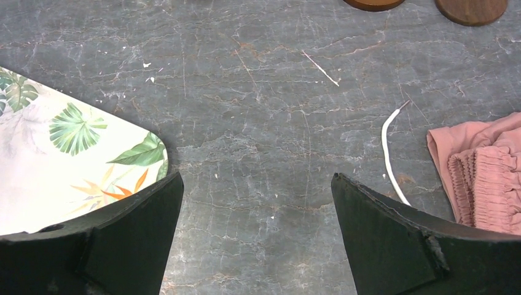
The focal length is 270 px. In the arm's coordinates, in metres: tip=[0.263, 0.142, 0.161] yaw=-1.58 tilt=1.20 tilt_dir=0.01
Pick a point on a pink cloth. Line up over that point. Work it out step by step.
Pink cloth: at (489, 139)
Spot straight below the gripper: (266, 205)
Offset right in the image ≈ 0.238 m
Offset up in the image ≈ 0.065 m
Image right, in the arm's axes = (cos(yaw), sin(yaw)) = (cos(-1.58), sin(-1.58)) = (-0.009, -1.000)
Image up, in the arm's axes = (-sin(yaw), cos(yaw)) = (1.000, -0.009)
Move = offset right · image right + offset up · image up = 0.238 · (-0.009, -1.000) + 0.065 · (1.000, -0.009) = (0.063, -0.239) m
New position = tip + move = (0.263, 0.142) + (0.063, -0.239) = (0.326, -0.097) m
Length of the move = √(0.063² + (-0.239)²) = 0.247 m
Lined up already (within 0.02 m)? 0.247 ≥ 0.02, so no
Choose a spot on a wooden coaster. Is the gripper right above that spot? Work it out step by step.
Wooden coaster: at (485, 15)
Spot straight below the gripper: (266, 205)
Offset right in the image ≈ 0.288 m
Offset up in the image ≈ 0.240 m
Image right, in the arm's axes = (cos(yaw), sin(yaw)) = (cos(-1.58), sin(-1.58)) = (-0.009, -1.000)
Image up, in the arm's axes = (-sin(yaw), cos(yaw)) = (1.000, -0.009)
Move = offset right · image right + offset up · image up = 0.288 · (-0.009, -1.000) + 0.240 · (1.000, -0.009) = (0.237, -0.290) m
New position = tip + move = (0.263, 0.142) + (0.237, -0.290) = (0.500, -0.148) m
Length of the move = √(0.237² + (-0.290)²) = 0.375 m
Lined up (within 0.02 m)? 0.375 ≥ 0.02, so no
